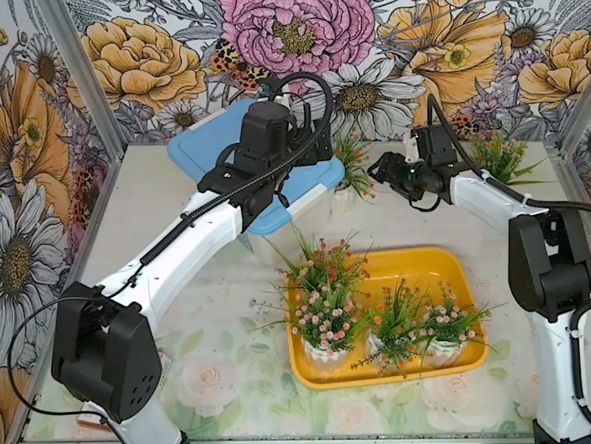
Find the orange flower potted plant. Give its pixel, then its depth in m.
(397, 332), 0.759 m
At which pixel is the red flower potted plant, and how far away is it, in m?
(341, 261), 0.878 m
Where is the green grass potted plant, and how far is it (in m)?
(510, 161), 0.994 m
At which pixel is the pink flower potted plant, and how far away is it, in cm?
(448, 328), 77.0 cm
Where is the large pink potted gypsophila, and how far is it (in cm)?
(325, 315), 78.3 cm
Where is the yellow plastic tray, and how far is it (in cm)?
(430, 272), 97.5 cm
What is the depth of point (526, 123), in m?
1.24
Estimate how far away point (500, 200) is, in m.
0.68
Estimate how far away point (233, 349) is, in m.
0.90
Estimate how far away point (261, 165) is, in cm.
63.2
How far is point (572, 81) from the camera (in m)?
1.14
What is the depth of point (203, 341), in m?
0.91
